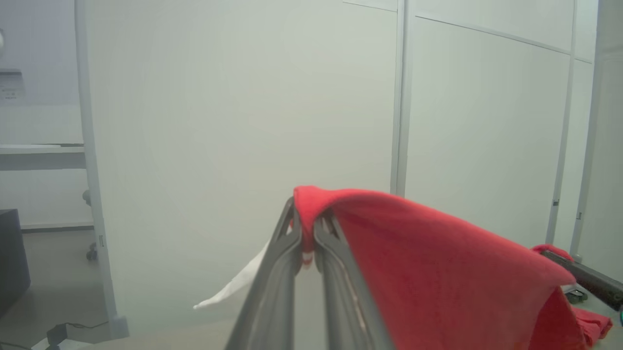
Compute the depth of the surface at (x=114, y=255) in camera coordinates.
About 703 millimetres from the camera.
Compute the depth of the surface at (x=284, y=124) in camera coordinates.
About 779 millimetres from the camera.
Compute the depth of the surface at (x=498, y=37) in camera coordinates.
About 944 millimetres from the camera.
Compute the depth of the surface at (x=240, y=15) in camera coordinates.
About 697 millimetres from the camera.
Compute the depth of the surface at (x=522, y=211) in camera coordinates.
About 1139 millimetres from the camera.
